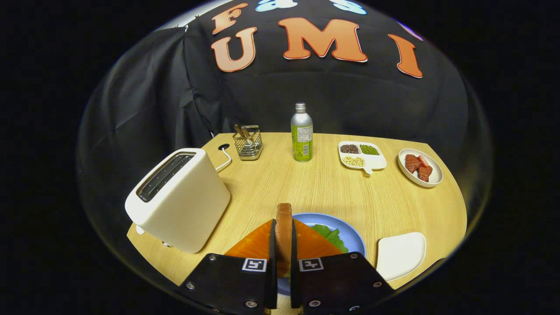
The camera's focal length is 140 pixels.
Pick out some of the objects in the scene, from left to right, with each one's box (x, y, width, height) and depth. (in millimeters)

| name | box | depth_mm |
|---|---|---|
| white toaster | [125, 148, 106, 105] | 181 |
| metal wire basket | [233, 125, 30, 35] | 461 |
| blue plate | [277, 213, 89, 83] | 208 |
| green bottle | [290, 102, 23, 60] | 376 |
| green lettuce leaf | [311, 224, 38, 29] | 220 |
| white divided plate | [338, 141, 49, 33] | 392 |

